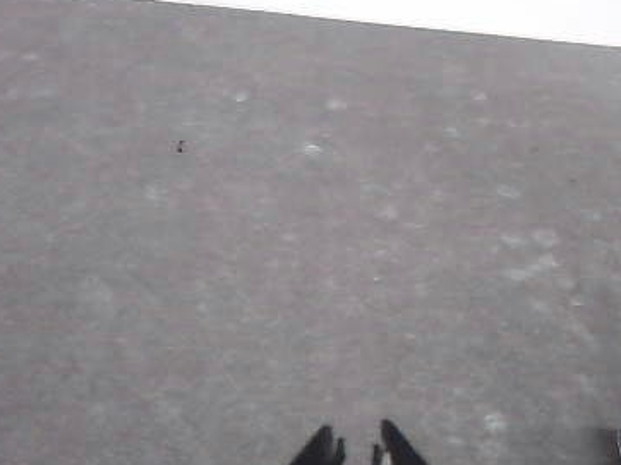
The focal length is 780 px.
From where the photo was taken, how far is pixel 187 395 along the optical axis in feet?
0.962

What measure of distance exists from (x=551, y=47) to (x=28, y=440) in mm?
611

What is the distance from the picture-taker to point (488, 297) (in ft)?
1.197

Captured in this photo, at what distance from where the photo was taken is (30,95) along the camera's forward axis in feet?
1.697

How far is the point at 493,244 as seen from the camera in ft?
1.342

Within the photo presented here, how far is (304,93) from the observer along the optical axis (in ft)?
1.861

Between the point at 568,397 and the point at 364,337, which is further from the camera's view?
the point at 364,337

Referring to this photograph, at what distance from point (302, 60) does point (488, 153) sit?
19.1cm

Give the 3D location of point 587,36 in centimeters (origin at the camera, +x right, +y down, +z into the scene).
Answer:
(26.4, -18.6, 73.8)

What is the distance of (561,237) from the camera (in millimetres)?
421

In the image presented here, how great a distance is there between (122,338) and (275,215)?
123 mm

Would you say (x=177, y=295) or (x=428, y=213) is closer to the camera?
(x=177, y=295)

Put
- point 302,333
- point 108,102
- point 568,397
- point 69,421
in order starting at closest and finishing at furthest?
point 69,421, point 568,397, point 302,333, point 108,102

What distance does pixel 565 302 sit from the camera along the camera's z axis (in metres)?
0.367

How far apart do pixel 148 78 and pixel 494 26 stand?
345 mm

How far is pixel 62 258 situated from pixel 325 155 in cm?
18.1

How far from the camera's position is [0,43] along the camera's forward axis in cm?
59.1

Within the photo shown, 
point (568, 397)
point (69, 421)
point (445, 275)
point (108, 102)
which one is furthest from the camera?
point (108, 102)

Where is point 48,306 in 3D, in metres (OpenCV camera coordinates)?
(-0.109, 0.031, 0.333)

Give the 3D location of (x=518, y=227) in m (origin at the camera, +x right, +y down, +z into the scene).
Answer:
(0.115, -0.003, 0.426)

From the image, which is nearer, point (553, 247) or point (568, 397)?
point (568, 397)

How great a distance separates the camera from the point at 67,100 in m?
0.515

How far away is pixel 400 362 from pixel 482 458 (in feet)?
0.186
